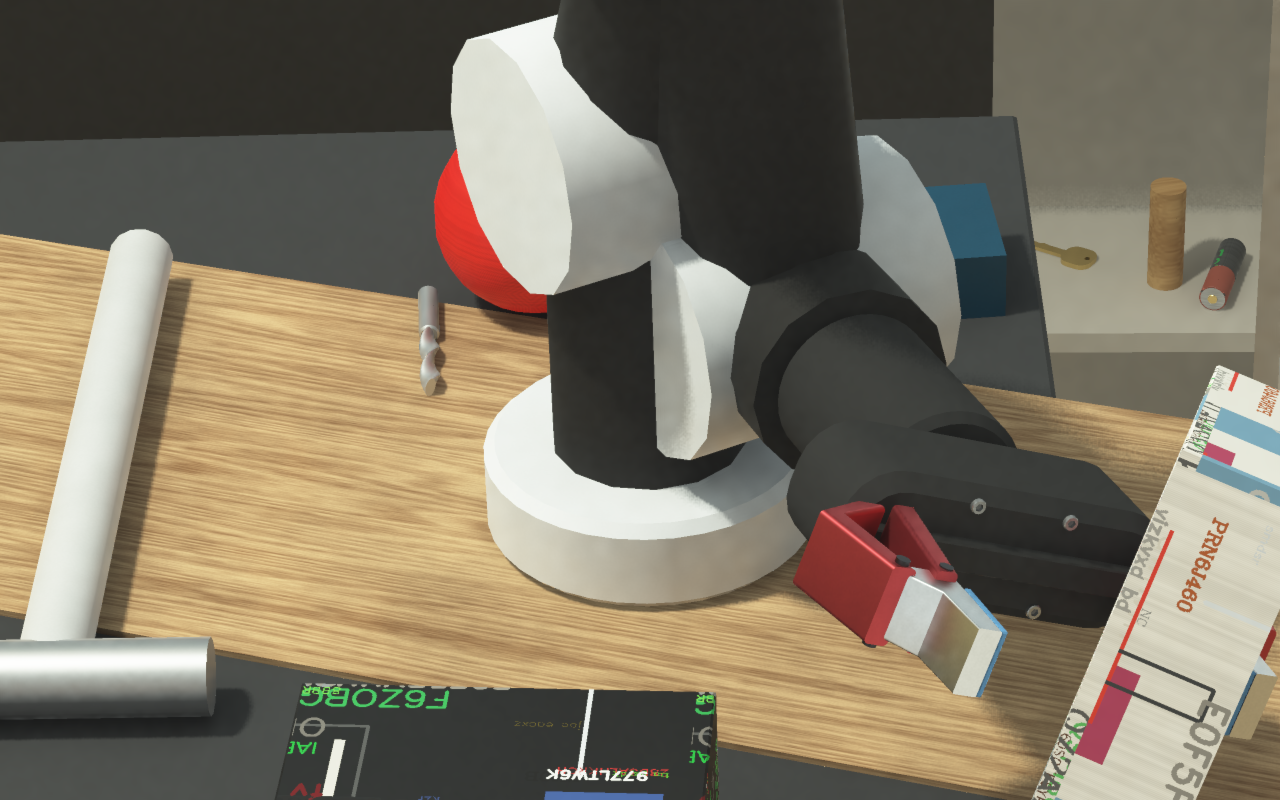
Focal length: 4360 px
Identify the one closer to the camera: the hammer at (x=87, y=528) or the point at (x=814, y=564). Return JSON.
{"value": "point at (x=814, y=564)"}
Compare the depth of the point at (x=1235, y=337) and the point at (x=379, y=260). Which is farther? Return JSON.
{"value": "point at (x=1235, y=337)"}
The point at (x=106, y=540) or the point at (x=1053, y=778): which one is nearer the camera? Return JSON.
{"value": "point at (x=1053, y=778)"}
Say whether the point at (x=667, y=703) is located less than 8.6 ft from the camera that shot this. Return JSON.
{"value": true}
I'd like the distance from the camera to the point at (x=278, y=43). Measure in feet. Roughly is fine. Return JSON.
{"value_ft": 7}
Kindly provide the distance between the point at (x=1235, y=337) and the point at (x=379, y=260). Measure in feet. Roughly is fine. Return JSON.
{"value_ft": 4}
